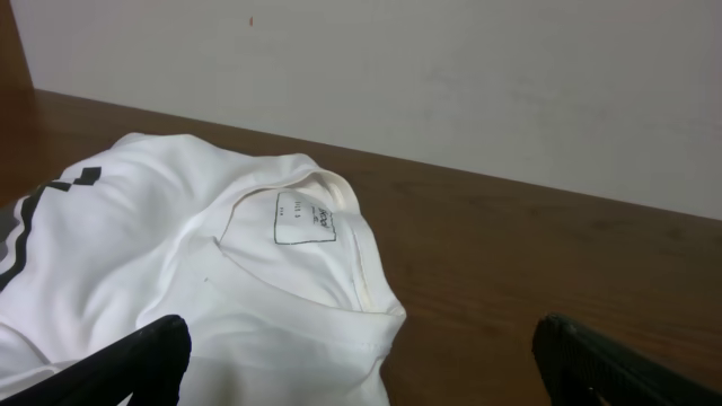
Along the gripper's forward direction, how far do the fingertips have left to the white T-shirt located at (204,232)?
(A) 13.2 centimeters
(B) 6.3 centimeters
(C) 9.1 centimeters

A

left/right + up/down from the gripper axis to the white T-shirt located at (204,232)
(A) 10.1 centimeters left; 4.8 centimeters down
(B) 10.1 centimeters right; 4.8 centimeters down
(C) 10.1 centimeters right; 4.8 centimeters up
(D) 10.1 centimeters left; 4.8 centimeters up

A

